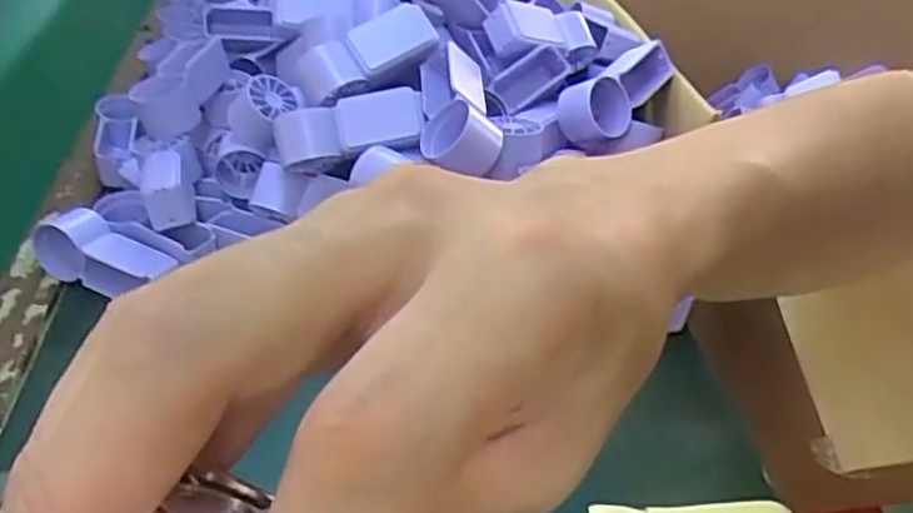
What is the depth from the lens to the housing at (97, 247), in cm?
50.6
